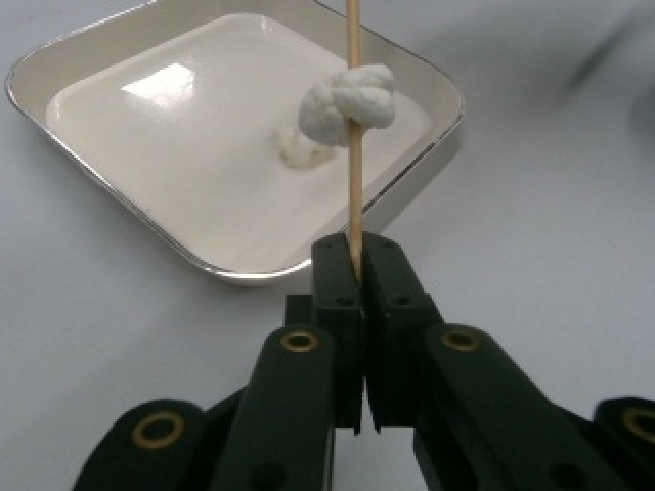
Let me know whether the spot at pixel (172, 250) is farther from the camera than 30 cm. no
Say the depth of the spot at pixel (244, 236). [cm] ~16.2 cm
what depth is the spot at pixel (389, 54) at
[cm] ~21.9 cm
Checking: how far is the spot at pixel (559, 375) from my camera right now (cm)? ~15.2 cm
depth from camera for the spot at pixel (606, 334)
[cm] ~16.4 cm
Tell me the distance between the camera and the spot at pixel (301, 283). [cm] ~15.6 cm
